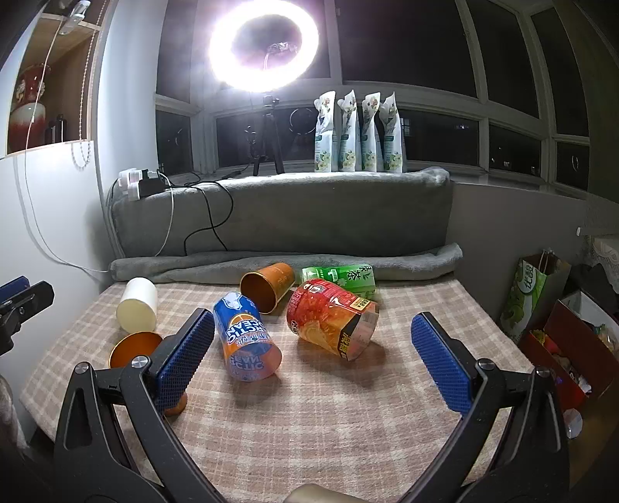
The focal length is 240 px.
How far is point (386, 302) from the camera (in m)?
0.379
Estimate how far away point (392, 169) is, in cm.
59.1
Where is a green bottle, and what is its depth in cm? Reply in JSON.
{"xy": [342, 277], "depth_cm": 36.7}
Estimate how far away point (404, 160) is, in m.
0.569
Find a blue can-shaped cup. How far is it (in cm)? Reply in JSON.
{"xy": [246, 339], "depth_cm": 23.4}
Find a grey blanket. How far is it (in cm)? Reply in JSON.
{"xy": [309, 259], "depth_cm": 45.1}
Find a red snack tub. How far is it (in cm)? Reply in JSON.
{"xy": [329, 323], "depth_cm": 25.6}
